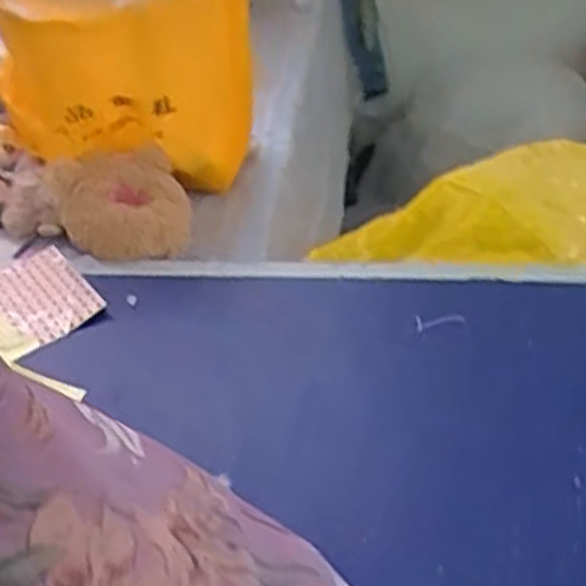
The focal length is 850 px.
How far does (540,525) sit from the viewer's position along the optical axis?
1.704ft

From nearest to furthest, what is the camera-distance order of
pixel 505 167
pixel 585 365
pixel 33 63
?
pixel 585 365 < pixel 33 63 < pixel 505 167

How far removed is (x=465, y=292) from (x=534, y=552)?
0.774 feet

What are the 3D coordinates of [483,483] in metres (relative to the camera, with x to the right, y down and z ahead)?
(0.129, 0.129, 0.575)

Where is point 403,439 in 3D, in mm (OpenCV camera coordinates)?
(81, 108, 625)

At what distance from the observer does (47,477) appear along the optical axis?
0.240m

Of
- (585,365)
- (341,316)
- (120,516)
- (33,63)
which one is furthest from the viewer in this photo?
(33,63)

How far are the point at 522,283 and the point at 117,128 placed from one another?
401mm

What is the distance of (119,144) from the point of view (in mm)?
813

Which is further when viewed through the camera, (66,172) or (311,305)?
(66,172)

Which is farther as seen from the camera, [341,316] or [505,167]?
[505,167]

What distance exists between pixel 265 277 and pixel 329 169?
0.506 m

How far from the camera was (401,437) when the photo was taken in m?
0.628

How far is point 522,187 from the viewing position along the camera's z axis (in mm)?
863

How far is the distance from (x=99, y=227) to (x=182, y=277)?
0.299 ft

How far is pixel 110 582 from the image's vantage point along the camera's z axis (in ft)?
0.797

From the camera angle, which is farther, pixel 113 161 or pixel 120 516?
pixel 113 161

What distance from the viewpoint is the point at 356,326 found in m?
0.681

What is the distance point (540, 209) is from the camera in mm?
834

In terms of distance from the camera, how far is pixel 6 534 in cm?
22.6

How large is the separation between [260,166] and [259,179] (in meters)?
0.022

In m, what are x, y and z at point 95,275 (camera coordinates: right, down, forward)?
(-0.169, -0.015, 0.735)

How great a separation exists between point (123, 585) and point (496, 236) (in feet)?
2.126
